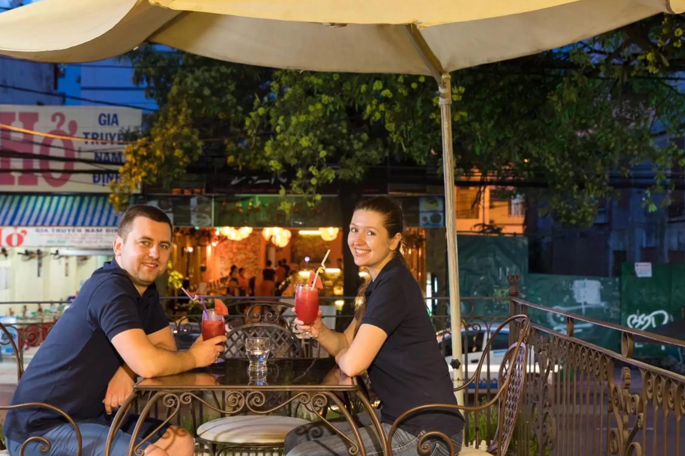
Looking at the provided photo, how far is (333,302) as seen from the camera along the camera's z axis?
16519 millimetres

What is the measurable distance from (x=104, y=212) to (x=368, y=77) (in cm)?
1010

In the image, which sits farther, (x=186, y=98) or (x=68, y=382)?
(x=186, y=98)

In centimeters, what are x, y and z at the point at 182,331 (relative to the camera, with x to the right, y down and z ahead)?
(-176, 115, 901)

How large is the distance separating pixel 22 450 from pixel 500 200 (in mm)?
17093

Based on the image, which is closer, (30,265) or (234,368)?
(234,368)

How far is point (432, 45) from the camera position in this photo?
4.50 m

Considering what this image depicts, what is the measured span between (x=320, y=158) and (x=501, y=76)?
4026mm

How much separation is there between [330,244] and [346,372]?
15.9 meters

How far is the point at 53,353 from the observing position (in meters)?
3.15

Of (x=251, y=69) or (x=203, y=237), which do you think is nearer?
(x=251, y=69)

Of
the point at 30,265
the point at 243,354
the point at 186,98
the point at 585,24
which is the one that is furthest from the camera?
the point at 30,265

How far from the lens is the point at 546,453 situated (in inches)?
197

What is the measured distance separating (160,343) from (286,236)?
13942 millimetres

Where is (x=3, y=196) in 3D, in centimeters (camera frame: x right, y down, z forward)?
(-724, -67, 1753)

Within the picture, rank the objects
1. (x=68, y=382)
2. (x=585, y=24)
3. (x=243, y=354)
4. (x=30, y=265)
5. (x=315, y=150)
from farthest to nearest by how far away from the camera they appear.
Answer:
(x=30, y=265) > (x=315, y=150) > (x=243, y=354) > (x=585, y=24) > (x=68, y=382)

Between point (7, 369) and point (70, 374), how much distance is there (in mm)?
15487

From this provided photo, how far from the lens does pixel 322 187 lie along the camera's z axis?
17.2 metres

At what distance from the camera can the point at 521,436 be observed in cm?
564

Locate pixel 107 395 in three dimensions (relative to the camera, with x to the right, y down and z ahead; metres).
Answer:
(-0.93, 0.67, 3.25)

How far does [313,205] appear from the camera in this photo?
12.5 meters

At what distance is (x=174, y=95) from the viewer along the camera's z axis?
15512 mm

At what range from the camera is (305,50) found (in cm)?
453
